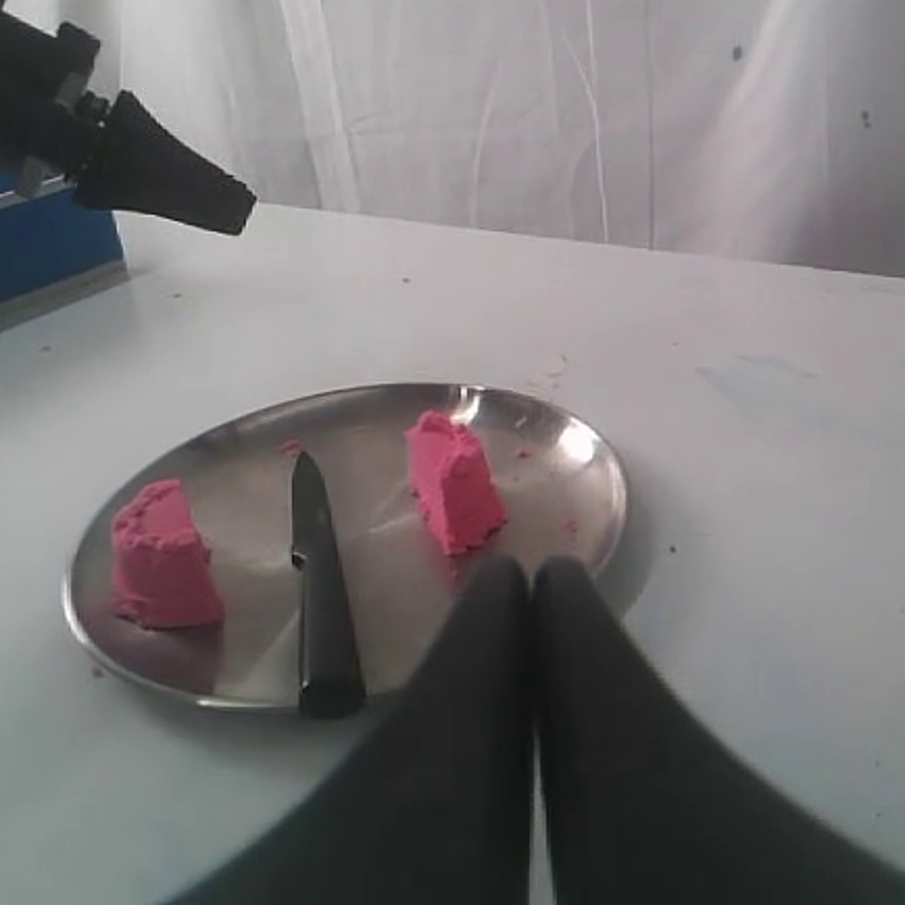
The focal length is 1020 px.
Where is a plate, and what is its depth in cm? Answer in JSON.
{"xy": [557, 472], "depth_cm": 49.5}
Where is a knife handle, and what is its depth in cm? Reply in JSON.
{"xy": [330, 685], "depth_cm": 35.5}
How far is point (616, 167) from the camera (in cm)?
87.4
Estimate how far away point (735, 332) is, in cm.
64.4
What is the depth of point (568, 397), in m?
0.58
